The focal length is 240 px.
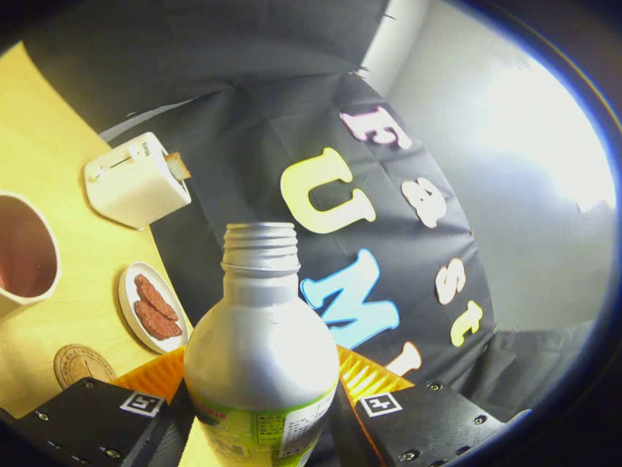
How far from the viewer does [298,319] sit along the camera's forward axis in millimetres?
84

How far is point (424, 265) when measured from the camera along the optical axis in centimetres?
87.9

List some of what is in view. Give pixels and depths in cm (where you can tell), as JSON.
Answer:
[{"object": "silver bottle", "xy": [260, 340], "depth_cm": 7.3}, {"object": "small white plate", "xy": [152, 308], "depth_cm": 32.3}, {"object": "cream cup", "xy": [9, 257]}, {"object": "round brown coaster", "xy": [83, 363], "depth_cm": 12.0}, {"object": "wooden table", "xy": [30, 143]}, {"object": "white toaster", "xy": [135, 180], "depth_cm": 31.3}]

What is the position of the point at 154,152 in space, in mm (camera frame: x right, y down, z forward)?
(-270, -176, 343)

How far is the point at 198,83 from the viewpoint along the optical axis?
67.6 centimetres

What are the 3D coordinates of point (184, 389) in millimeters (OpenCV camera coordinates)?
(-52, 79, 73)

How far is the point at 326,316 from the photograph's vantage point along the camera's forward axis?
2.347 ft

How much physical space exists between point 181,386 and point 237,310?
2.07 inches

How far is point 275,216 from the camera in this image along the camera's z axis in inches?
29.16

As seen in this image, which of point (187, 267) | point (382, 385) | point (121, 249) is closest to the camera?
point (382, 385)

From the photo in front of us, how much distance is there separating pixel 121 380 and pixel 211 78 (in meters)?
1.037

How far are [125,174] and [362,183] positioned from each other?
29.91 inches

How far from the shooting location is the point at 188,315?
0.591 m

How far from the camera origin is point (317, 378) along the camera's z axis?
0.074m

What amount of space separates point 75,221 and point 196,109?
2.447 feet

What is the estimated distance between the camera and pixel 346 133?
0.916 meters

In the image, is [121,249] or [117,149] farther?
[121,249]

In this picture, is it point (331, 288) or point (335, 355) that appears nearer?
point (335, 355)
